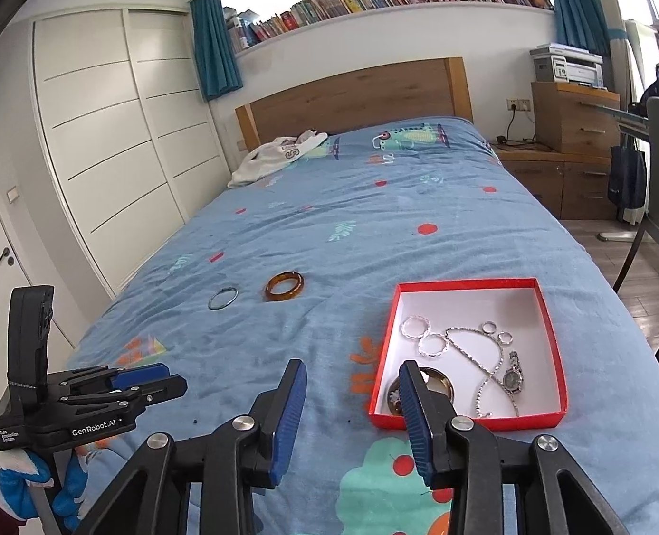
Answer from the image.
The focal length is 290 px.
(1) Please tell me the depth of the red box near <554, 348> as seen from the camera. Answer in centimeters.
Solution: 24.4 cm
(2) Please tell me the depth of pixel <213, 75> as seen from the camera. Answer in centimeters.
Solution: 169.7 cm
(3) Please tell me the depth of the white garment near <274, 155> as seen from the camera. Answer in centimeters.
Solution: 158.1 cm
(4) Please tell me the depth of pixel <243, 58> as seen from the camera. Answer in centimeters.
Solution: 167.9 cm
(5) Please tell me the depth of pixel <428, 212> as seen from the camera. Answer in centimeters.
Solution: 67.9 cm
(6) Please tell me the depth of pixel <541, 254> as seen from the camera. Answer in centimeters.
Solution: 42.5 cm
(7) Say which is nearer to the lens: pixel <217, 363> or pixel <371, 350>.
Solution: pixel <371, 350>
